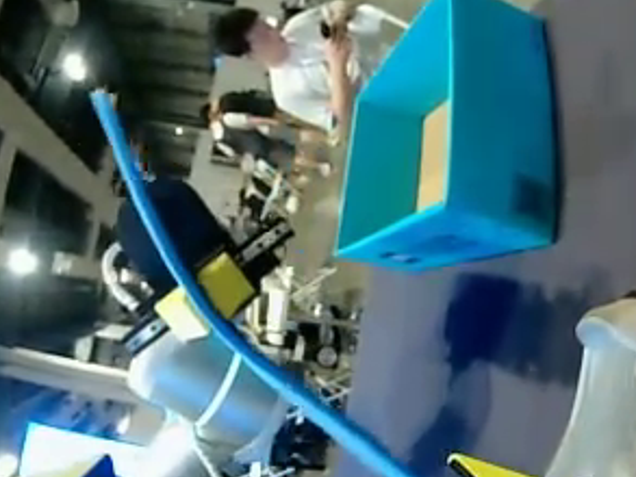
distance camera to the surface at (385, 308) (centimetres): 87.1
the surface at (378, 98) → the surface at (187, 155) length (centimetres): 717.3
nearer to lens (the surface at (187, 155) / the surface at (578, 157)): surface at (578, 157)
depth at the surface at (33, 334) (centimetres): 638.3
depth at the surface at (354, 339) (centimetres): 332.2
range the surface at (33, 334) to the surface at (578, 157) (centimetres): 791.5
